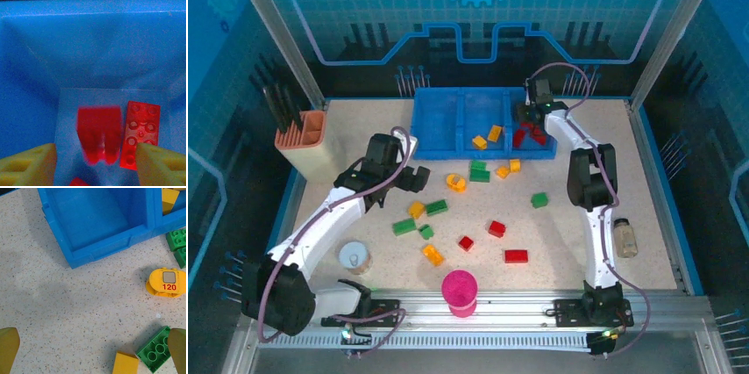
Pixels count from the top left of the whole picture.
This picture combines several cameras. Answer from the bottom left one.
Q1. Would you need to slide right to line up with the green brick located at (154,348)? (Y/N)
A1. Y.

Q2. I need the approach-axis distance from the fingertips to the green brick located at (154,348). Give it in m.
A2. 0.085 m.

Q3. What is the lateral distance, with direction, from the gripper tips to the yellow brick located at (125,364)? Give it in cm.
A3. 4.7 cm right.

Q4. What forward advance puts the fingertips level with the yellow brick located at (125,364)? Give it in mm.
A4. 67 mm.

